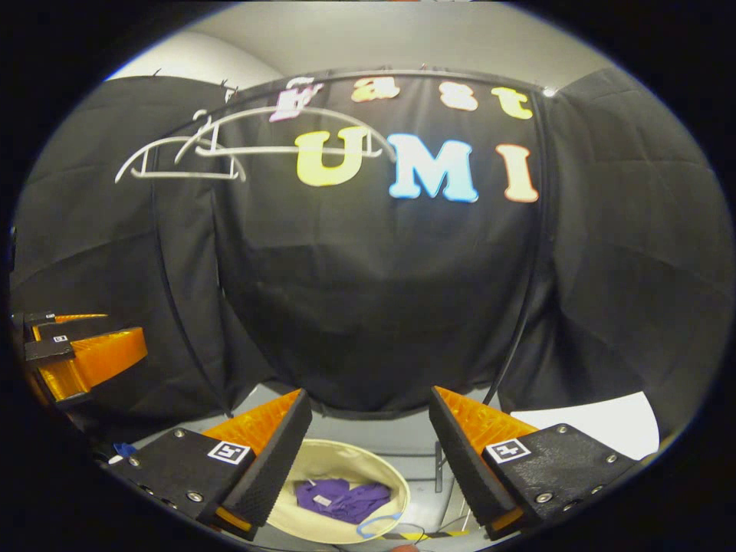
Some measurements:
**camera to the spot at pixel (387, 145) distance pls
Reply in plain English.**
In camera coordinates, the spot at pixel (387, 145) has a depth of 84.0 cm.

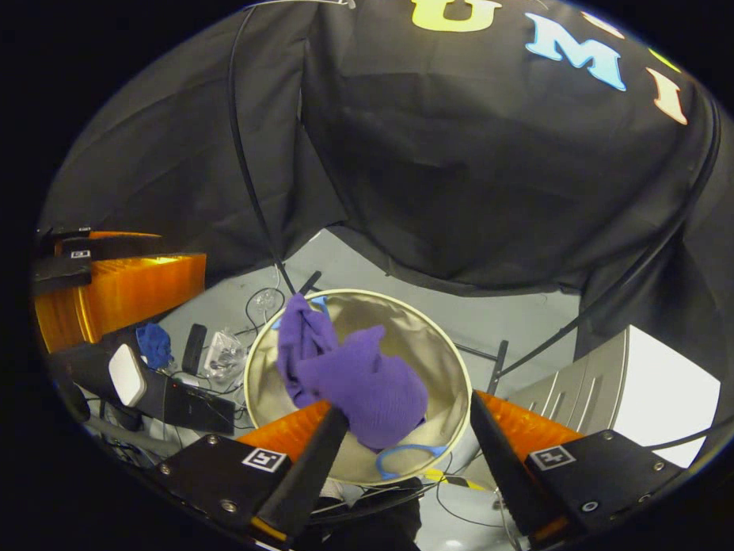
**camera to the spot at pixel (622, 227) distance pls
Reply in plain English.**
In camera coordinates, the spot at pixel (622, 227) has a depth of 52.8 cm.

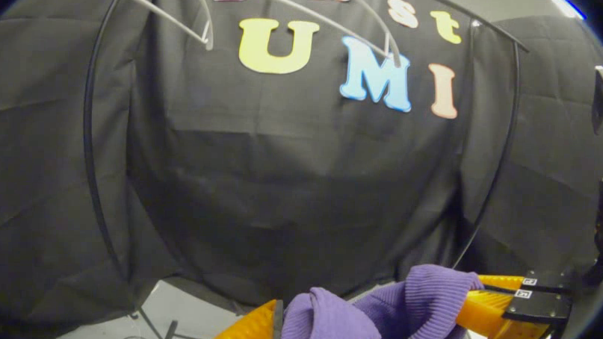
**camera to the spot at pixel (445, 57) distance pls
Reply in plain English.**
In camera coordinates, the spot at pixel (445, 57) has a depth of 65.1 cm.

